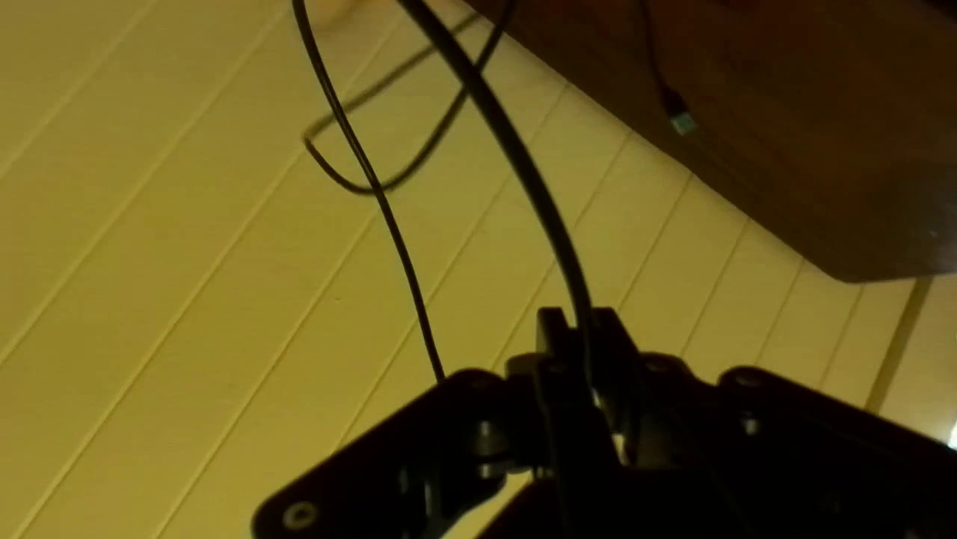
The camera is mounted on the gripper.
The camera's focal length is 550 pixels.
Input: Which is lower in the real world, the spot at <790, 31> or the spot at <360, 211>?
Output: spot at <790, 31>
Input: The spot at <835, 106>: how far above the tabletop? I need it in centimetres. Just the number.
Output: 0.0
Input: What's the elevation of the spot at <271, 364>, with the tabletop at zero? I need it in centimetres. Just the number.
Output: 37.4
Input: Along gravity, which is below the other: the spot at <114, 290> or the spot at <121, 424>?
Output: spot at <114, 290>
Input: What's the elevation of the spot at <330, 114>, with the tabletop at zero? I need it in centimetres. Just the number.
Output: 17.1
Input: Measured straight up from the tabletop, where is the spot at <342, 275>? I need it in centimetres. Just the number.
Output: 28.2
